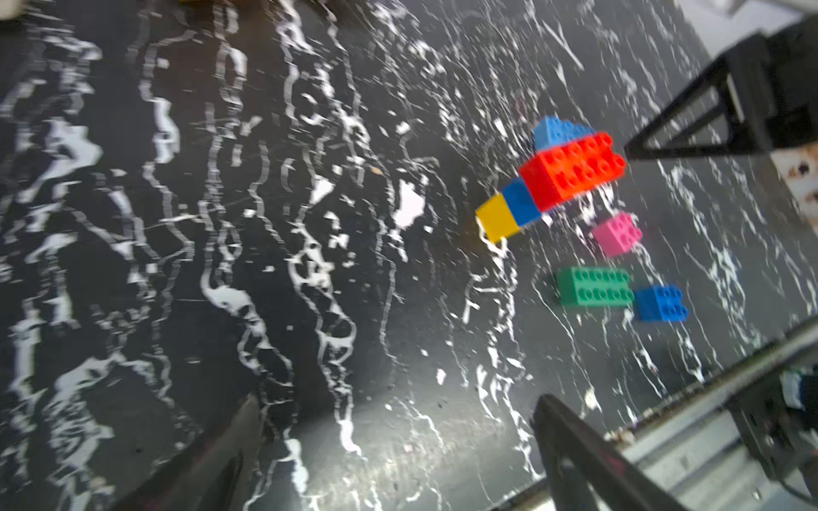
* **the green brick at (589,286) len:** 6.7 cm
